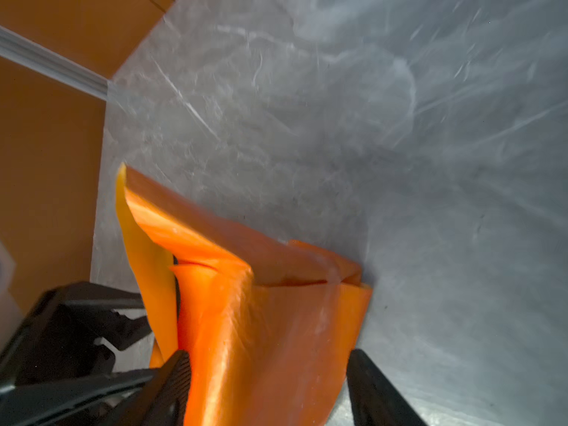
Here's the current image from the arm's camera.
From fingertips to the orange paper at (x=273, y=300), what's the distance in mm? No need to be exact. Just the number.
37
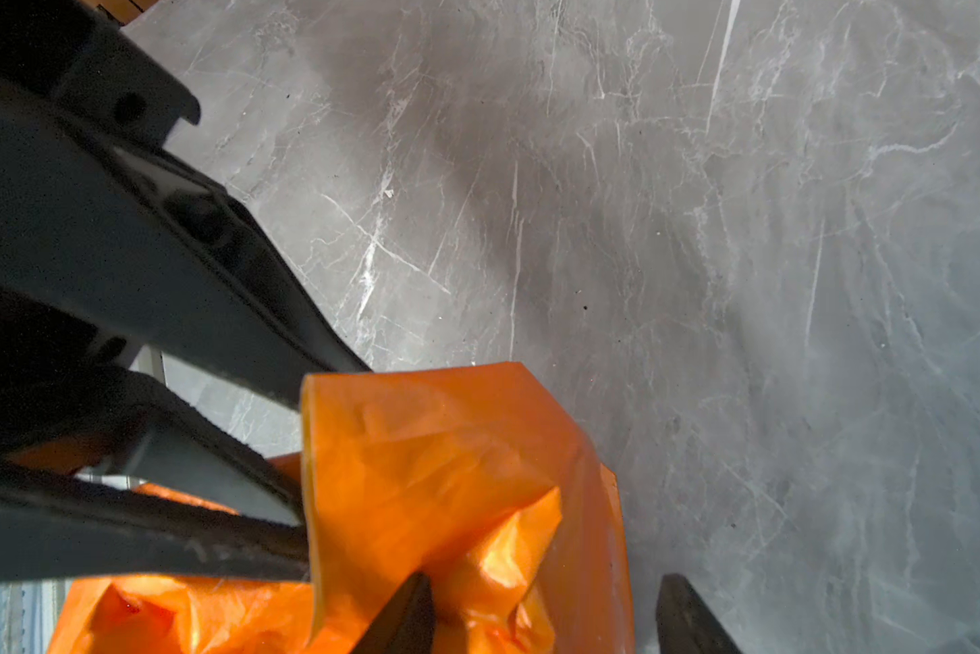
From fingertips to the orange paper at (x=457, y=481), what's the distance in mm? No need to be exact. Just the number.
30
